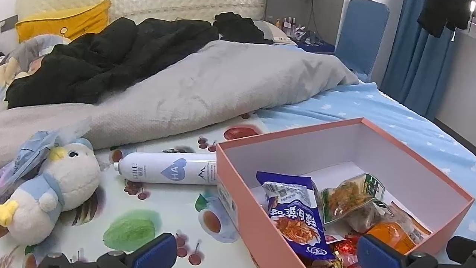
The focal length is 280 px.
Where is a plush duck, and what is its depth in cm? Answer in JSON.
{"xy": [67, 180], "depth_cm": 38.1}
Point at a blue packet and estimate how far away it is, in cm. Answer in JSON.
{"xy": [294, 213], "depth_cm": 40.9}
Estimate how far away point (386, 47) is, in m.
2.191
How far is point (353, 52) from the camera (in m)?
1.797
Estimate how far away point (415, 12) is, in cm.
187.5
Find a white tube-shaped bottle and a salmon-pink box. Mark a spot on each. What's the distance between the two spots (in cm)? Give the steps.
White tube-shaped bottle: pixel (173, 168), depth ≈ 48.8 cm
Salmon-pink box: pixel (331, 153), depth ≈ 58.9 cm
Difference across the image ≈ 30.8 cm
Depth difference = 58.9 - 48.8 = 10.1 cm
Straight-line distance = √(difference across the image² + depth difference²) = √(30.8² + 10.1²) = 32.4 cm
